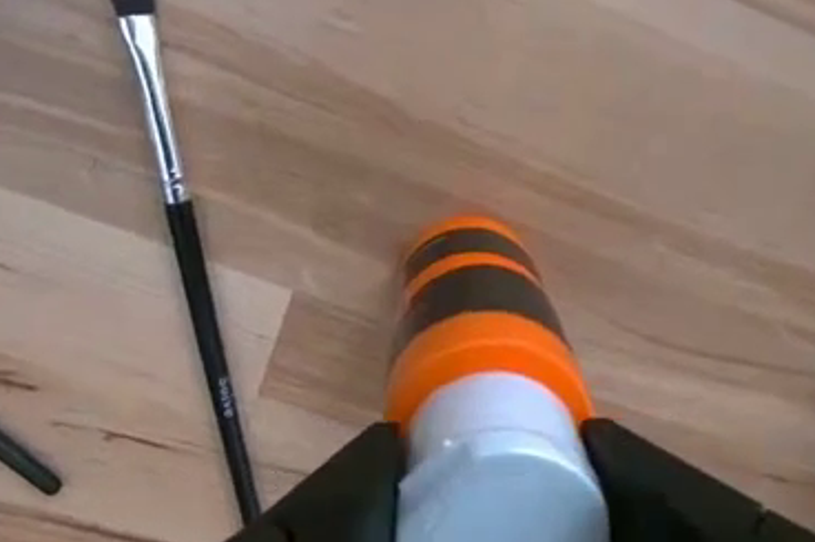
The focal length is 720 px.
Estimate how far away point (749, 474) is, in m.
0.210
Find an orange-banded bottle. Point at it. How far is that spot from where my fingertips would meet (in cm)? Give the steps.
Where the fingertips would meet: pixel (500, 447), depth ~ 10.9 cm
Orange-banded bottle: pixel (503, 532), depth ~ 9.1 cm
Ahead = object depth - fingertip depth = 9.1 - 10.9 = -1.8 cm
Right of the fingertips ~ -0.1 cm
Down from the fingertips ~ 0.8 cm
Distance = sqrt(ahead**2 + right**2 + down**2) = sqrt((-1.8)**2 + (-0.1)**2 + 0.8**2) = 2.0 cm
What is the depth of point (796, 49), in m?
0.166
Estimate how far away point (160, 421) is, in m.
0.198
